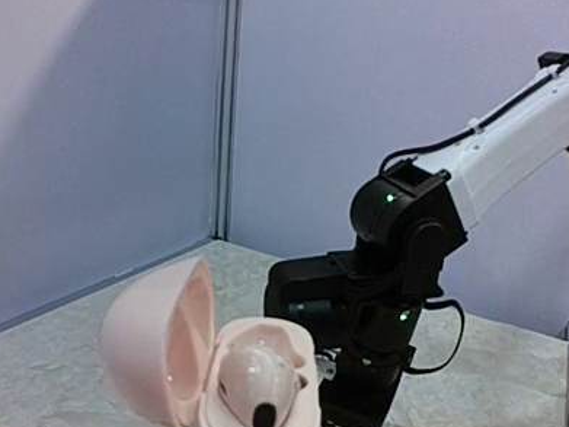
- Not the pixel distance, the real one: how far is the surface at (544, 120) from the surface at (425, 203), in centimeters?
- 13.0 cm
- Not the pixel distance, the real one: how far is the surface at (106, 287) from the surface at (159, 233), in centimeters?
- 18.4 cm
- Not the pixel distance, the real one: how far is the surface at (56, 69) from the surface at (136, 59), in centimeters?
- 16.3 cm
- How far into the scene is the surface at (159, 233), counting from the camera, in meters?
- 0.918 m
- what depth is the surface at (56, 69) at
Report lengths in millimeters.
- 639 mm
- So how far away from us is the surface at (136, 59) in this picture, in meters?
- 0.771 m
